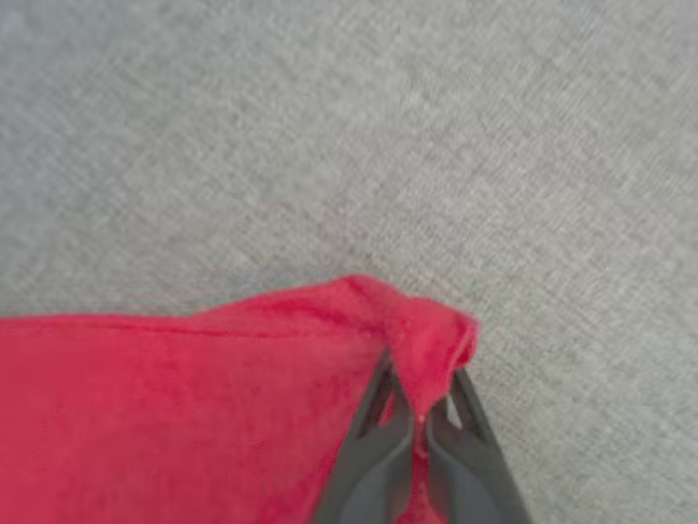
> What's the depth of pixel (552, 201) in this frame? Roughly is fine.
Pixel (552, 201) sits about 13 cm away.
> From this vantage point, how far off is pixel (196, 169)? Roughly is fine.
Looks like 13 cm.
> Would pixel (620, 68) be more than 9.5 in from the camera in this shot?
no
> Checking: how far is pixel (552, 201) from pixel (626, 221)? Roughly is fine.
Around 2 cm, point to point.
